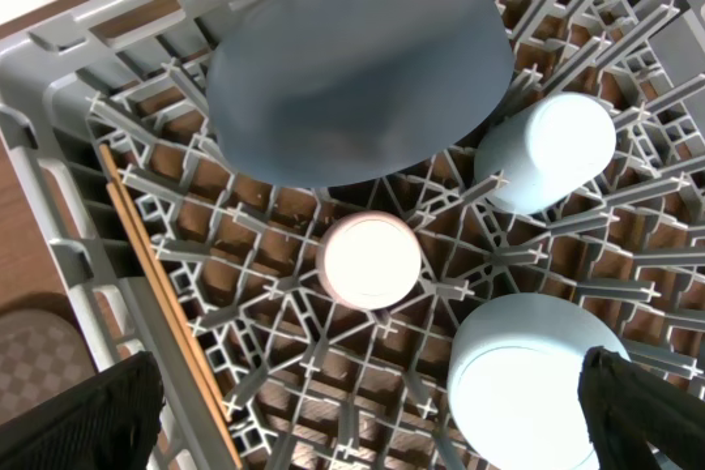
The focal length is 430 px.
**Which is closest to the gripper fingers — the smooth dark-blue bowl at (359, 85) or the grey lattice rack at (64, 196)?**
the smooth dark-blue bowl

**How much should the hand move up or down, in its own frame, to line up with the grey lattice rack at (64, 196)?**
down by 26 mm

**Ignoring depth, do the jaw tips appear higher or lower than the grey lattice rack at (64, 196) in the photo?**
lower

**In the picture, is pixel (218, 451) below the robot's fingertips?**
yes

